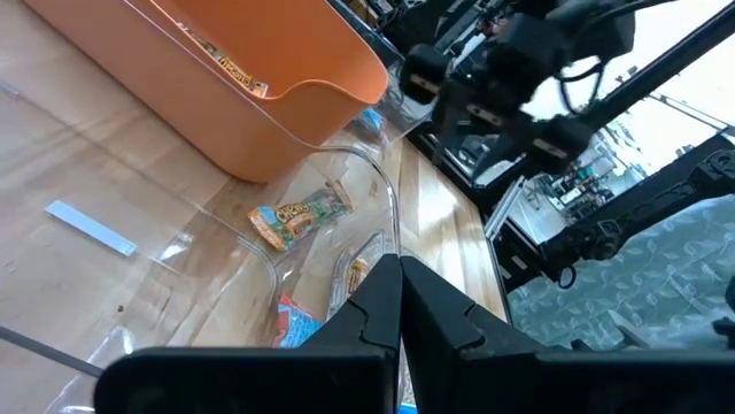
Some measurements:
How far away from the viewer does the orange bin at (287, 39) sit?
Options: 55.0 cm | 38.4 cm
38.4 cm
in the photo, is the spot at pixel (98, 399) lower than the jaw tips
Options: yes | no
yes
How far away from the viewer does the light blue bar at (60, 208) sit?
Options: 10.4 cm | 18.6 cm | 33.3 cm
18.6 cm
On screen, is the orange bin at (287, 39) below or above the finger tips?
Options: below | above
above
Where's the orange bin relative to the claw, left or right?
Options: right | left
left
